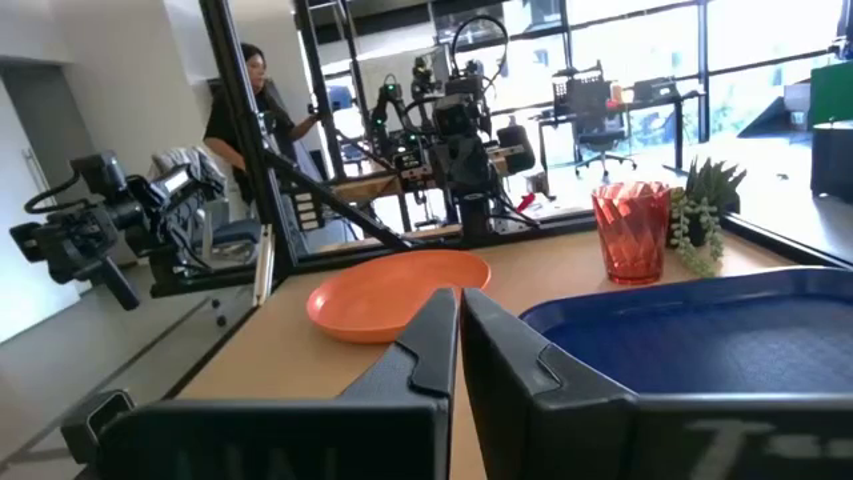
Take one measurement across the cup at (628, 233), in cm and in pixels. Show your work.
Actual size ≈ 8.6 cm
Opposite edges: (599, 233), (665, 233)
Size in pixels = 665 - 599 = 66 px
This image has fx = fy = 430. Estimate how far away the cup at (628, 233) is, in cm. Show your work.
Depth = focal length * actual size / size in pixels = 430 * 8.6 / 66 = 56.0 cm
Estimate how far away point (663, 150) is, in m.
4.001
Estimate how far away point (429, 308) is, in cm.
8.9
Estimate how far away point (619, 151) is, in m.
4.032
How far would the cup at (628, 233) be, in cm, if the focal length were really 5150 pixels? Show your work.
Depth = focal length * actual size / size in pixels = 5150 * 8.6 / 66 = 671.1 cm
